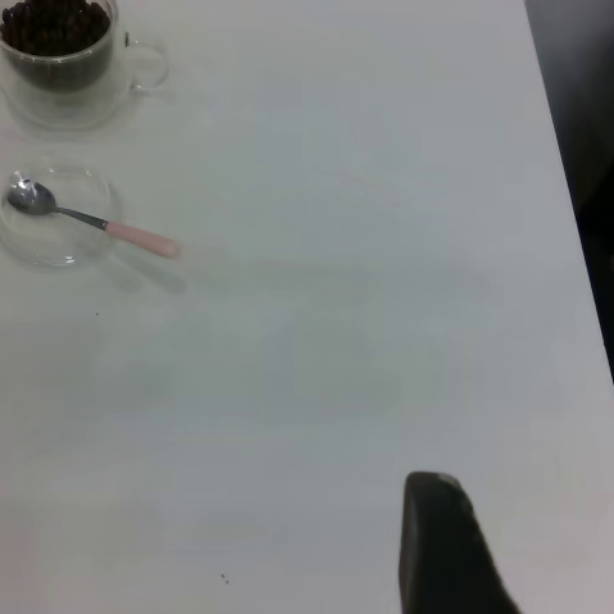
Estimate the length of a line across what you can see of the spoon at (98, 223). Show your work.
Real span: about 13.2 cm
Edges: (9, 190), (177, 253)
Span in the image = sqrt((177 - 9)^2 + (253 - 190)^2) = 179 px
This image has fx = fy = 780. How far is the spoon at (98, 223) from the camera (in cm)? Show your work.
Distance from the camera = focal length * real span / span in the image = 780 * 13.2 / 179 = 57.5 cm
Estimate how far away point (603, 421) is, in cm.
50.0
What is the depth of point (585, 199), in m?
1.01
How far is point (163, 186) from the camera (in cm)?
56.9
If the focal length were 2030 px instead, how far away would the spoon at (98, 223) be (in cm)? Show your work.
Distance from the camera = focal length * real span / span in the image = 2030 * 13.2 / 179 = 149.7 cm
